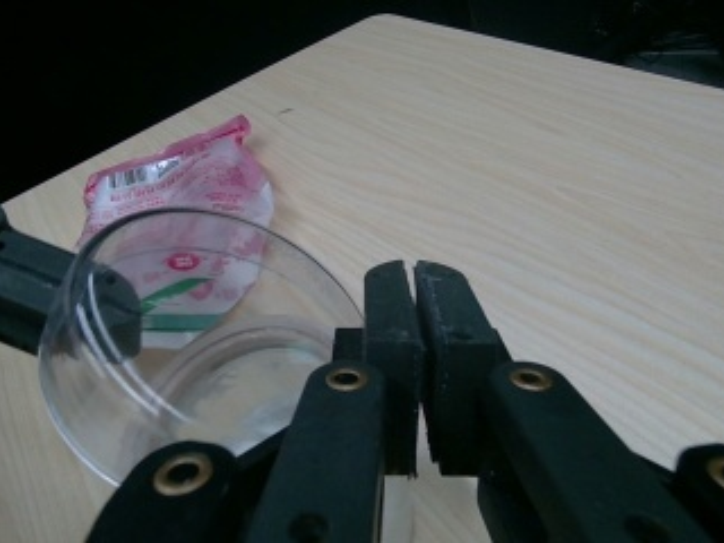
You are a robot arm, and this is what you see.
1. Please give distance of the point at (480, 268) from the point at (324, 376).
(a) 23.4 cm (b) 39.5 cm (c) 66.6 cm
(a) 23.4 cm
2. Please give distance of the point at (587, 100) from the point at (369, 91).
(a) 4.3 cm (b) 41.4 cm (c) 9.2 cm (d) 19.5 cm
(d) 19.5 cm
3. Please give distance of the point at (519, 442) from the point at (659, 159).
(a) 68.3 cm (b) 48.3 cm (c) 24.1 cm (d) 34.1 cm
(d) 34.1 cm
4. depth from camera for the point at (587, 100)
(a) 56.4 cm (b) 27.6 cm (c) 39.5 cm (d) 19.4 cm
(c) 39.5 cm
